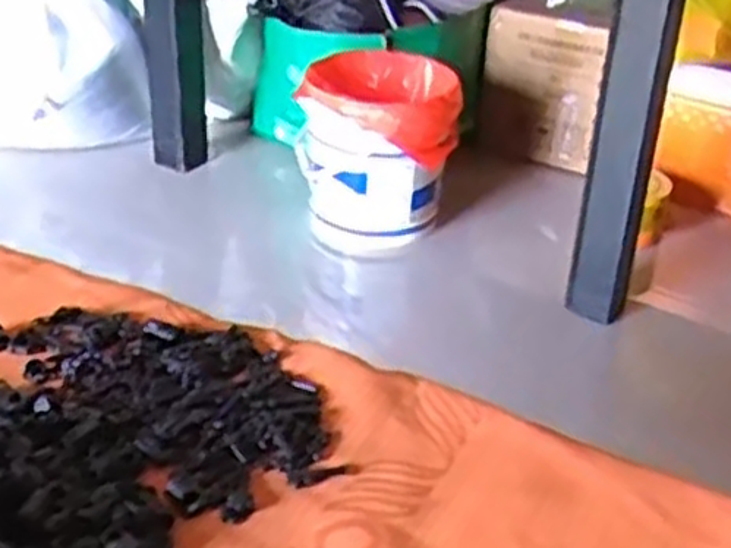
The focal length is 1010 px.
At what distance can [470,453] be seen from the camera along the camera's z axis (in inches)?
20.24

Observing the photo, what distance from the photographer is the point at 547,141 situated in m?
2.00

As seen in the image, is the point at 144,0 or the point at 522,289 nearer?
the point at 144,0

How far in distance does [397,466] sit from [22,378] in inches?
8.31

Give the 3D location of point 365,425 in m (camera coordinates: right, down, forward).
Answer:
(0.000, 0.078, 0.525)

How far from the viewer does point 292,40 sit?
1842mm

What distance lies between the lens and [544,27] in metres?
1.85

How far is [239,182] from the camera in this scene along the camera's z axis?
6.559 ft

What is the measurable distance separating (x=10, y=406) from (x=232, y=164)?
155.1 centimetres

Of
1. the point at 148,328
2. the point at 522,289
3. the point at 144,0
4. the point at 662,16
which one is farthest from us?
the point at 522,289

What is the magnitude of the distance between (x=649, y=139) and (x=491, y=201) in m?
0.67

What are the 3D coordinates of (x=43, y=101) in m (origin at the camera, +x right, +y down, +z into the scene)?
(-0.600, -0.320, 1.882)

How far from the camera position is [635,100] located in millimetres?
1365

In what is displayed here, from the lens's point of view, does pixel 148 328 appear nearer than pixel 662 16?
Yes

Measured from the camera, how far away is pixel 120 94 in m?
1.92

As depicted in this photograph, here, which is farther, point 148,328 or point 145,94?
point 145,94

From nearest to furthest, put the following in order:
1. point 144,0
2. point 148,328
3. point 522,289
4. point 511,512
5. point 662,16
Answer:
1. point 511,512
2. point 148,328
3. point 662,16
4. point 144,0
5. point 522,289

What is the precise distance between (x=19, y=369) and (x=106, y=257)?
1.51 m

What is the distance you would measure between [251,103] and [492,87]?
18.94 inches

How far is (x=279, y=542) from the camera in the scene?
0.46 metres

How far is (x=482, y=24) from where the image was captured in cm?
188.8

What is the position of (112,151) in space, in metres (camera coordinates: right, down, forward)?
(-0.483, -0.233, 1.927)

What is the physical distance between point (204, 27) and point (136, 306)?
1286 millimetres
